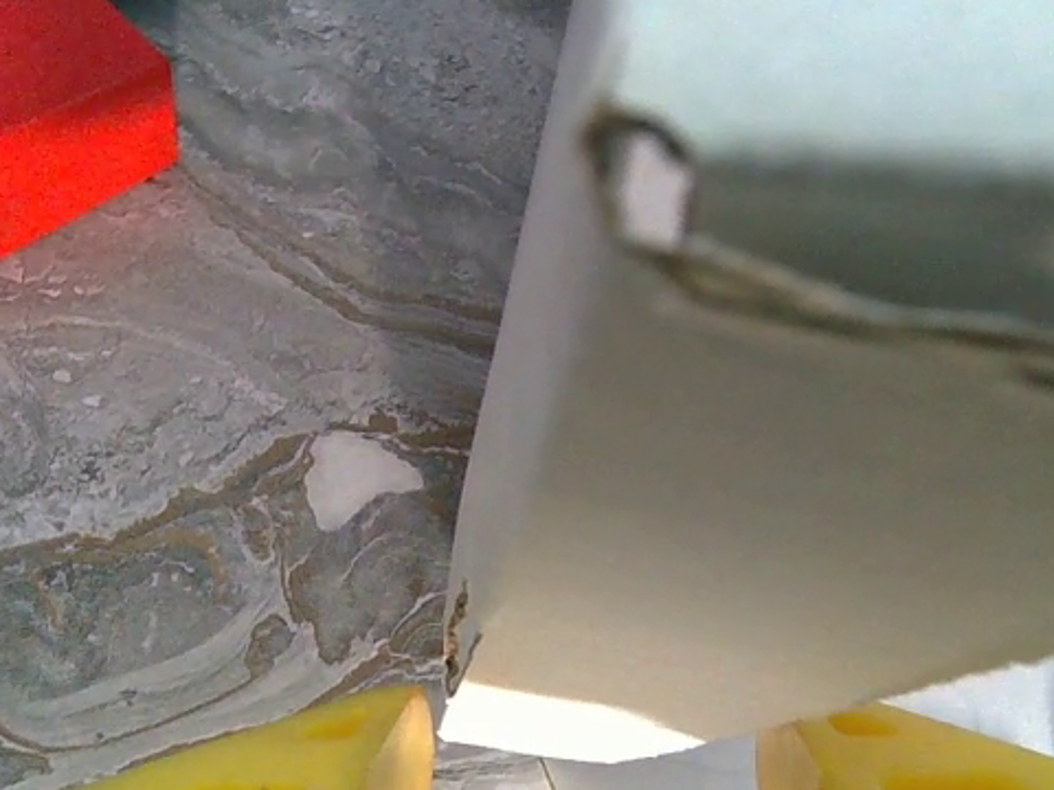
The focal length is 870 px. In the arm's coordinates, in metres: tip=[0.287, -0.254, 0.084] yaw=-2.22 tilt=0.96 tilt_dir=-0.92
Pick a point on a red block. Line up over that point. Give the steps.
Red block: at (18, 99)
Going straight down, the gripper lands at: (589, 731)
Gap right in the image ≈ -0.086 m
Gap up in the image ≈ 0.095 m
Image right, in the arm's axes = (cos(yaw), sin(yaw)) = (cos(-2.22), sin(-2.22)) = (-0.605, -0.797)
Image up, in the arm's axes = (-sin(yaw), cos(yaw)) = (0.797, -0.605)
Move = gap right × image right + gap up × image up = -0.086 × (-0.605, -0.797) + 0.095 × (0.797, -0.605) = (0.128, 0.011) m
Goal = tip + move = (0.287, -0.254) + (0.128, 0.011) = (0.415, -0.243) m
Distance to move = √(0.128² + 0.011²) = 0.128 m
Lined up before the move (within 0.02 m)? 0.128 ≥ 0.02, so no
